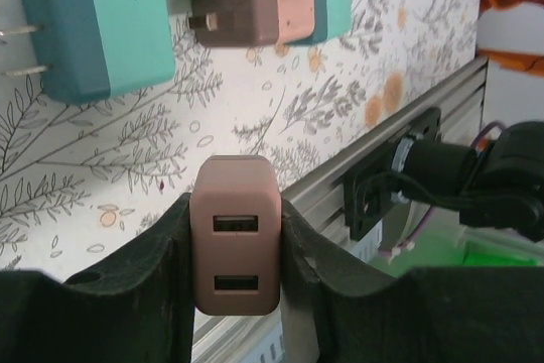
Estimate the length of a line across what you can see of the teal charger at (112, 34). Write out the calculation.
Actual size ≈ 4.9 cm
Opposite edges: (34, 46), (169, 26)
Size in pixels = √((169 − 34)² + (46 − 26)²) = 136 px
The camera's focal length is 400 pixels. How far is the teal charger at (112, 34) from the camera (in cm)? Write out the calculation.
Distance = focal length × actual size ÷ size in pixels = 400 × 4.9 ÷ 136 = 14.4 cm
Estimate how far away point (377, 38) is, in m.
0.33
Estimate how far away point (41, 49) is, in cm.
13.9
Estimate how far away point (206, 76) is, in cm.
20.5
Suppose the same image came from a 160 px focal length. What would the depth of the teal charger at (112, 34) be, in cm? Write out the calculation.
Distance = focal length × actual size ÷ size in pixels = 160 × 4.9 ÷ 136 = 5.8 cm
